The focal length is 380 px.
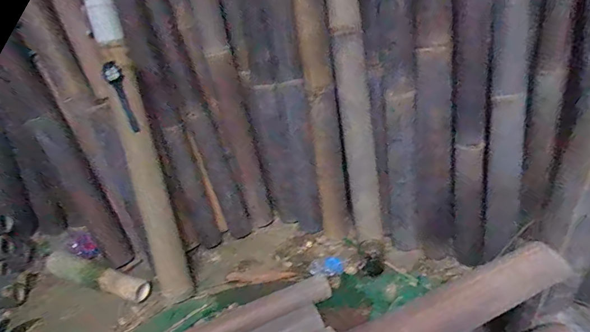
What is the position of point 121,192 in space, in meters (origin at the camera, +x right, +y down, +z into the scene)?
(-0.517, 0.080, 1.129)

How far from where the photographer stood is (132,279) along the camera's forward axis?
3.331 ft

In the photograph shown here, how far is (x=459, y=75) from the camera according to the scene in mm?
913

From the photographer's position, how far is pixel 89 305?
3.262 ft

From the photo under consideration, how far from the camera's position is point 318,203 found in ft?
3.897

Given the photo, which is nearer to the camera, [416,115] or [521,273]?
[521,273]

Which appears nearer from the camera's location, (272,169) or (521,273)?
(521,273)

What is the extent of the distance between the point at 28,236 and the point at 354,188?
0.985 metres

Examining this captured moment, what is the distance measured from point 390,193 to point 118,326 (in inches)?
31.21

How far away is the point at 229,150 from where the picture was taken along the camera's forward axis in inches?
44.24

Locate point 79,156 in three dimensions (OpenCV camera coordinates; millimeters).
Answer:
(-588, -25, 1031)

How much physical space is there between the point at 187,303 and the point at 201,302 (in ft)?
0.125

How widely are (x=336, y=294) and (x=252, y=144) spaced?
48.1cm

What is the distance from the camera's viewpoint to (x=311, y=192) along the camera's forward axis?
3.906ft

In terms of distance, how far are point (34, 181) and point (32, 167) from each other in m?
0.051

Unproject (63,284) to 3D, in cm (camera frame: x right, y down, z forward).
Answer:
(-64.1, 32.6, 104.3)

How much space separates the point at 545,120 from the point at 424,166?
0.989 ft

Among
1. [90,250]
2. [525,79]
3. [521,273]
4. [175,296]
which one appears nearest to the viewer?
[521,273]

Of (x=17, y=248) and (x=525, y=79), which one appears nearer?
(x=525, y=79)

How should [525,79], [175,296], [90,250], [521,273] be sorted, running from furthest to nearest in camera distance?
[90,250] > [175,296] > [525,79] > [521,273]

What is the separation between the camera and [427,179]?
1.019 meters

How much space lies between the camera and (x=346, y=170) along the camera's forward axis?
110.6cm

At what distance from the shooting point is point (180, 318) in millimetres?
953
